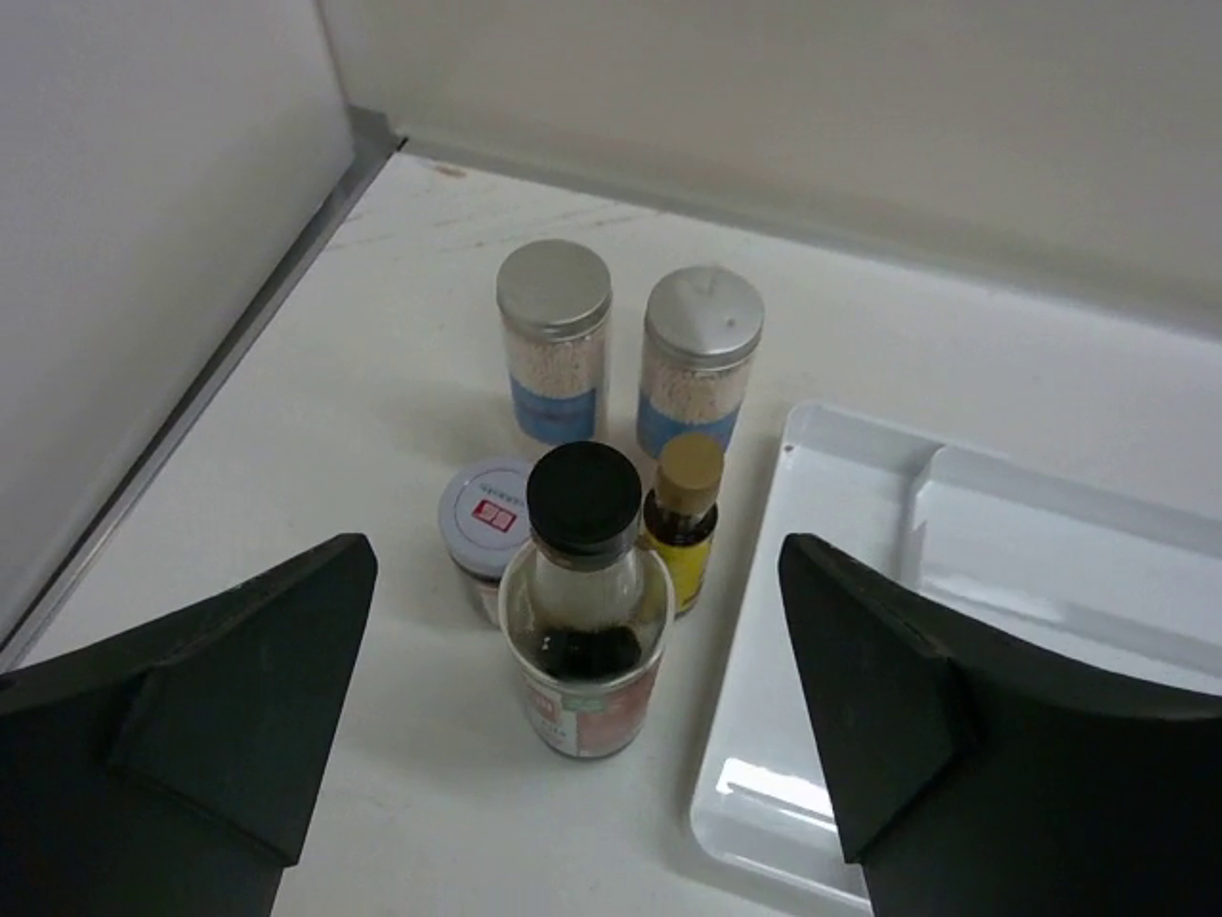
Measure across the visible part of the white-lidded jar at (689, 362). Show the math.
Actual size ~ 5.3 cm
Endpoints: (642, 358), (748, 367)
Apparent size = sqrt((748 - 642)**2 + (367 - 358)**2) = 106 px
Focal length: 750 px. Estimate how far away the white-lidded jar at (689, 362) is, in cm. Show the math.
Depth = focal length * actual size / apparent size = 750 * 5.3 / 106 = 37.5 cm
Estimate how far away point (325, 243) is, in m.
0.625
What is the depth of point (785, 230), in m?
0.610
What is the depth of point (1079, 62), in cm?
45.8
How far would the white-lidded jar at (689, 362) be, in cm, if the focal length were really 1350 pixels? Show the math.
Depth = focal length * actual size / apparent size = 1350 * 5.3 / 106 = 67.5 cm
